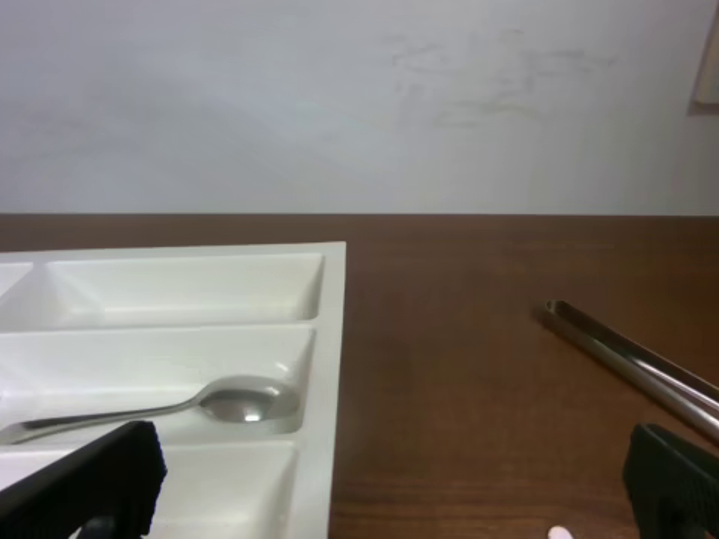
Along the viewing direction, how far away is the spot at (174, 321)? Roughly 43.3 centimetres from the viewpoint.
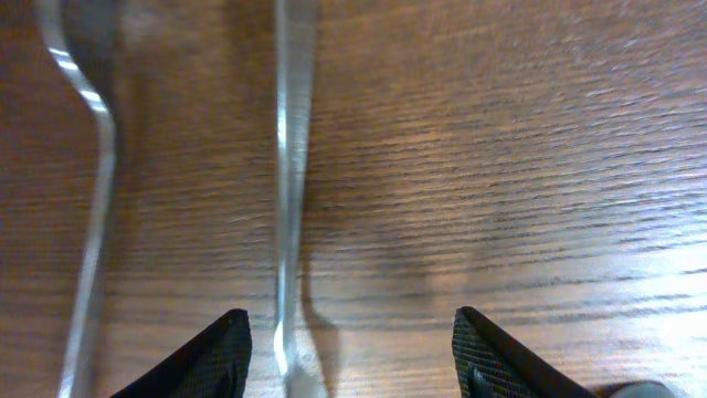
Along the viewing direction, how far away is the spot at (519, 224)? Roughly 9.8 centimetres from the viewpoint.
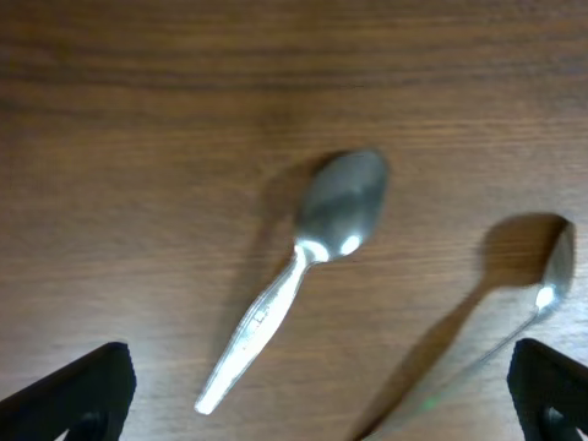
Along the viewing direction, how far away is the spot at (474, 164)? Roughly 14.9 centimetres from the viewpoint.
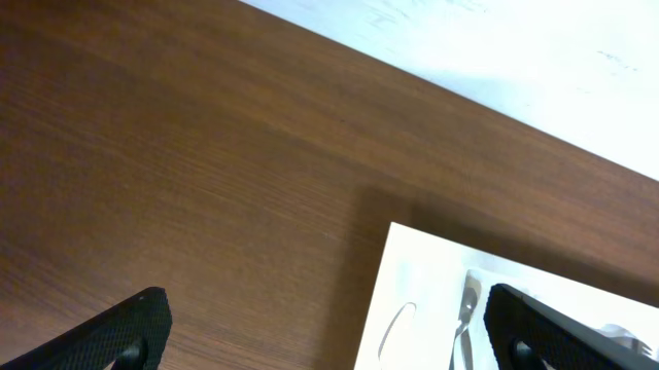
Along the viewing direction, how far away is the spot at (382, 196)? Roughly 42.0 centimetres from the viewpoint.
